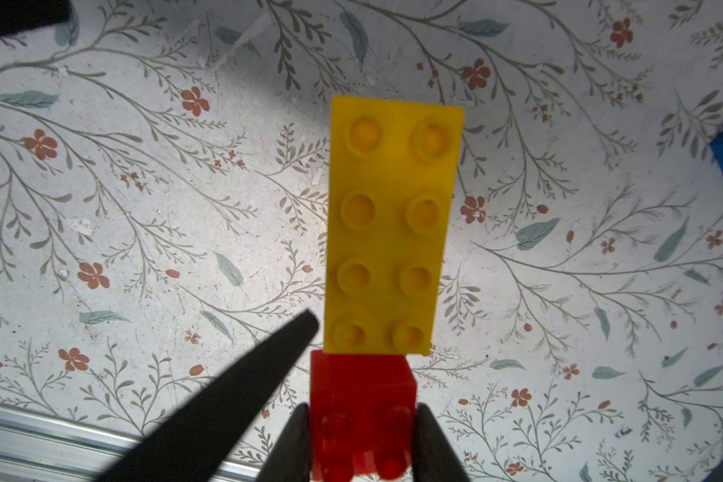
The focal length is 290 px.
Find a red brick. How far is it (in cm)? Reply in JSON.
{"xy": [361, 405], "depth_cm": 8.4}
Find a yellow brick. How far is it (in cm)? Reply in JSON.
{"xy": [390, 225], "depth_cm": 7.5}
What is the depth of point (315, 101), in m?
0.170
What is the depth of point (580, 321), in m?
0.235
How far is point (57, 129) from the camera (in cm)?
16.2
